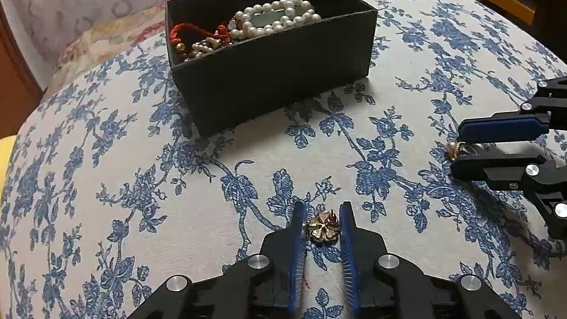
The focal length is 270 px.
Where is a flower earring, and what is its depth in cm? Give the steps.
Pixel: (322, 229)
Edges: (321, 212), (325, 244)
Apparent size = √((325 - 321)² + (244 - 212)²) = 32 px
Actual size ≈ 1.6 cm
Distance = focal length × actual size / apparent size = 270 × 1.6 / 32 = 13.5 cm
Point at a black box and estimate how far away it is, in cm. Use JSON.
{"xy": [276, 69], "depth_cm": 15.0}
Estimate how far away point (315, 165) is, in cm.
15.1
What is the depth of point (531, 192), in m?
0.099
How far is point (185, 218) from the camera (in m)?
0.127
